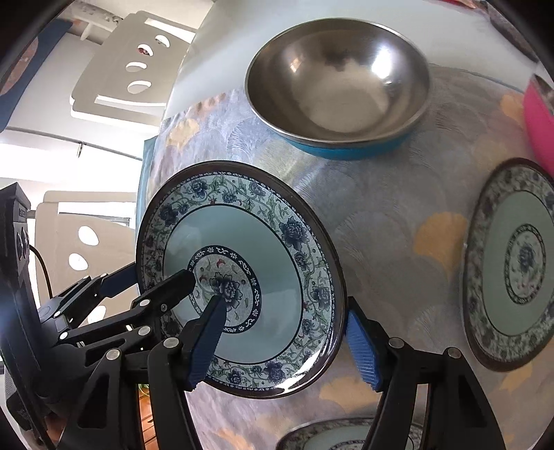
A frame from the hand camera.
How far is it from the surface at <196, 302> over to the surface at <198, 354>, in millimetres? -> 82 millimetres
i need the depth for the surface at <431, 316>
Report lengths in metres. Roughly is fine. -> 0.12 metres
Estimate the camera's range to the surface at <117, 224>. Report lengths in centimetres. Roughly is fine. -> 37 centimetres
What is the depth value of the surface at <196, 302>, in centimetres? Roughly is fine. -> 15 centimetres
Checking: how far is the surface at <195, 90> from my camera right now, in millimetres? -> 219 millimetres
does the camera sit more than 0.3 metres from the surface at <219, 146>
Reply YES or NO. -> NO
